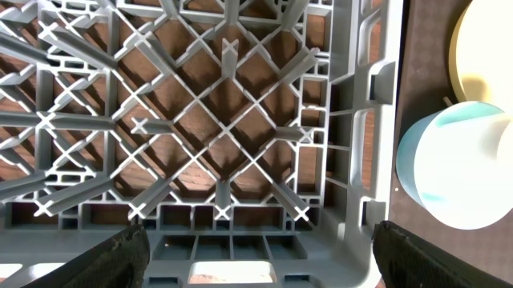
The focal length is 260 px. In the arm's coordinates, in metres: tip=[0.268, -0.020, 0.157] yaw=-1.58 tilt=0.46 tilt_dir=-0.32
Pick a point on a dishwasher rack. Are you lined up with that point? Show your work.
Dishwasher rack: at (240, 160)
Spot straight below the gripper: (233, 175)
Offset right in the picture ≈ 0.007 m
Offset up in the picture ≈ 0.014 m
Picture right, in the arm's axes = (cos(yaw), sin(yaw)) = (cos(-1.58), sin(-1.58)) = (-0.009, -1.000)
Picture up, in the arm's axes = (-sin(yaw), cos(yaw)) = (1.000, -0.009)
Move = offset right × picture right + offset up × picture up = 0.007 × (-0.009, -1.000) + 0.014 × (1.000, -0.009) = (0.014, -0.007) m
Target = tip + move = (0.268, -0.020) + (0.014, -0.007) = (0.282, -0.027) m
Length of the move = √(0.014² + (-0.007)²) = 0.016 m
Lined up (within 0.02 m)? 0.016 < 0.02, so yes
